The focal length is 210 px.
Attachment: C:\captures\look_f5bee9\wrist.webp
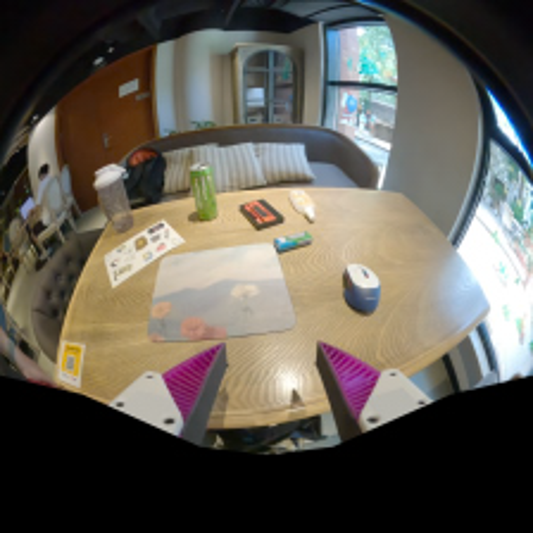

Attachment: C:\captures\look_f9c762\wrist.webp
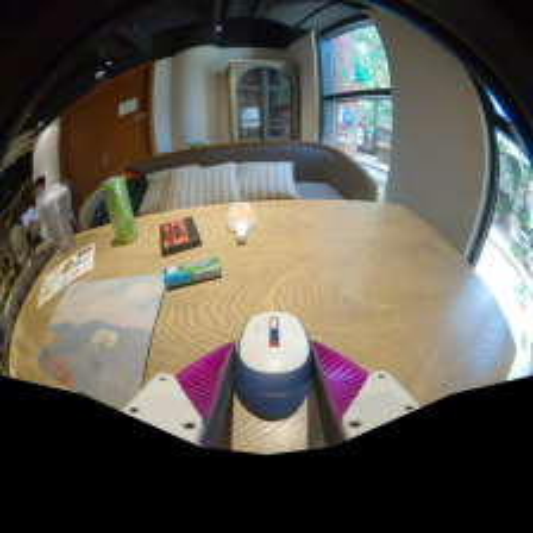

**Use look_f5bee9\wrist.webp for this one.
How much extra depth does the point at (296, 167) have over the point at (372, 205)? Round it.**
56 centimetres

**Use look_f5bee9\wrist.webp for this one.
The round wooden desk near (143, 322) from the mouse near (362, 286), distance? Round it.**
40 centimetres

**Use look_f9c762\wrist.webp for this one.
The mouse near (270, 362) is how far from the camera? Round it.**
12 centimetres

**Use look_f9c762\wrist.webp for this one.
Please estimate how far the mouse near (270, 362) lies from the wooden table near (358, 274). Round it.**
22 centimetres

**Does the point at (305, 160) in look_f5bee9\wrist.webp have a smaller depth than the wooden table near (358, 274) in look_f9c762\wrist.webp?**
no

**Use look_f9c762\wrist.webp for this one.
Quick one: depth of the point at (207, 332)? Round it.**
22 centimetres

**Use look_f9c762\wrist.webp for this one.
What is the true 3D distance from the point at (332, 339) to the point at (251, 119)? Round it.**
256 centimetres

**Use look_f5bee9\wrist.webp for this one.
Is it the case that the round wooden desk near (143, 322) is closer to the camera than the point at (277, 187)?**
yes

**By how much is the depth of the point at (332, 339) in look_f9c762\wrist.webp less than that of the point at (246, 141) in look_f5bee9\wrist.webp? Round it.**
114 centimetres

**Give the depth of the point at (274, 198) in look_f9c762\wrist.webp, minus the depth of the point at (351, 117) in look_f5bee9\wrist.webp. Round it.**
-54 centimetres

